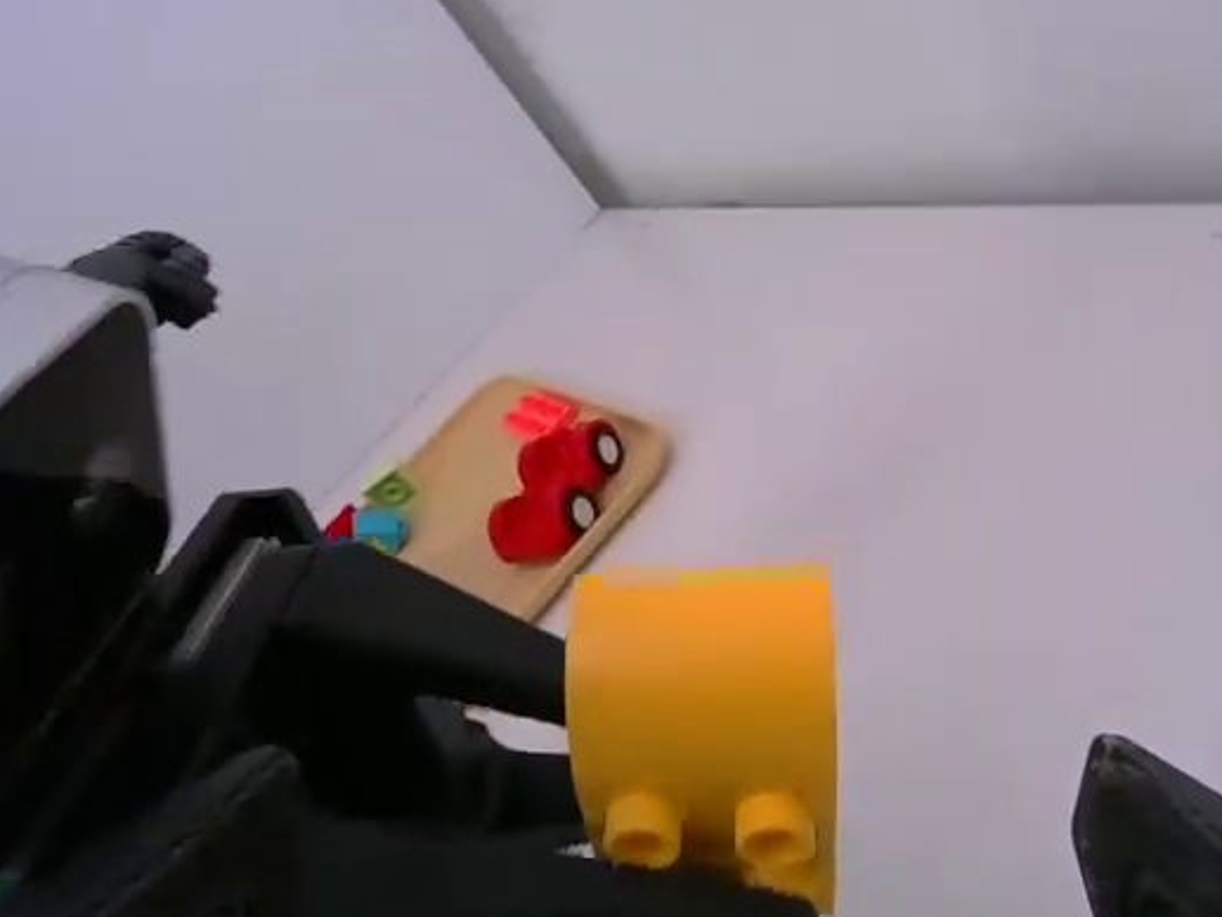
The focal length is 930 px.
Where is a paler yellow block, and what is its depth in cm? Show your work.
Position in the image: (703, 672)
Edges: (700, 573), (700, 863)
Apparent span = 863 - 573 = 290 px
Physical span ≈ 3.6 cm
Depth = focal length · physical span / apparent span = 930 · 3.6 / 290 = 11.5 cm
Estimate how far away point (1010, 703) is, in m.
0.305
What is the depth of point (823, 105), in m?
0.580
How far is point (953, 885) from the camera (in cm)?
27.5
